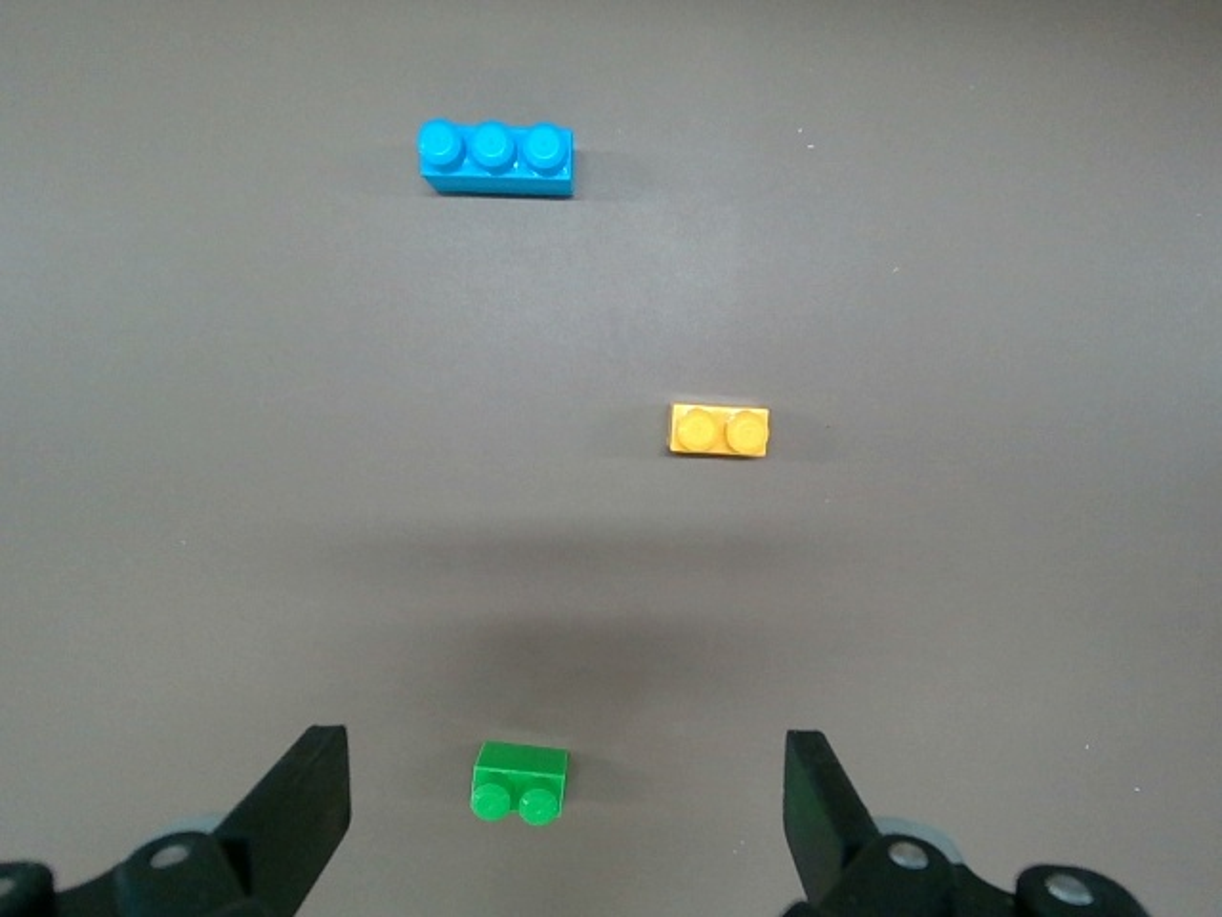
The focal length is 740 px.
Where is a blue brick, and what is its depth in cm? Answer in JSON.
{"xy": [489, 157], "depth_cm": 45.0}
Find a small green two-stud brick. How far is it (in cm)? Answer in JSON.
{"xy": [520, 778], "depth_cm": 50.0}
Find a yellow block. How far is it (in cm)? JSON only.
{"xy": [701, 428], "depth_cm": 47.2}
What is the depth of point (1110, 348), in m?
0.517
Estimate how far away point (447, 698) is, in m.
0.534
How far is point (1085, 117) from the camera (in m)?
0.498
